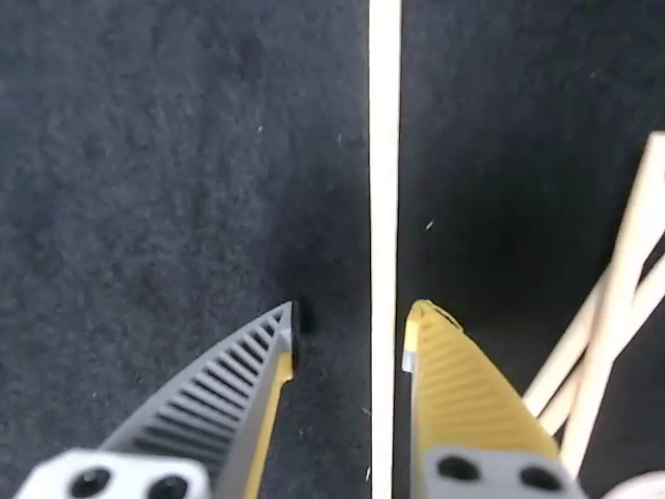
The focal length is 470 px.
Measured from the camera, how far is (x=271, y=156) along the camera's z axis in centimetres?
10.5

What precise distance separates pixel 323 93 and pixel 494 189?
1.76 inches

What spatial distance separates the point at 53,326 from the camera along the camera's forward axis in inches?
4.84

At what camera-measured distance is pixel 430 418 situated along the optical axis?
8.8 cm

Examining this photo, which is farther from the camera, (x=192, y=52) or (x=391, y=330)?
(x=391, y=330)

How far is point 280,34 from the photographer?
0.095 m

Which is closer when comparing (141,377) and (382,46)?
(382,46)

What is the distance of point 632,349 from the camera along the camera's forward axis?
12.3 cm

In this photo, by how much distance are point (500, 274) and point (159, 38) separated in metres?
0.094

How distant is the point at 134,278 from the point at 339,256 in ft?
0.167

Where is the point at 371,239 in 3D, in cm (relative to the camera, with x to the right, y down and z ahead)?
(1.2, -0.1, 11.3)

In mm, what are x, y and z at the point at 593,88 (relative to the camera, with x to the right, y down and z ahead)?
(57, -32, 100)

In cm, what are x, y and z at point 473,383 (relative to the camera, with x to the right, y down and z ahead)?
(3.1, 2.8, 9.7)

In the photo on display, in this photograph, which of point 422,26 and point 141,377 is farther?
point 141,377

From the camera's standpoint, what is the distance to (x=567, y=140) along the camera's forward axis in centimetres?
10.4

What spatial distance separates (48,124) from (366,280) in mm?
79

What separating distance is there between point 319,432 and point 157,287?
63 millimetres

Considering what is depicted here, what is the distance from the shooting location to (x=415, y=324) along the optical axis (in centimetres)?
11.8

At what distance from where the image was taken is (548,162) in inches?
4.18

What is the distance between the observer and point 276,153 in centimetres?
10.5

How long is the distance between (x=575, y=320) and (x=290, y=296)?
73 mm
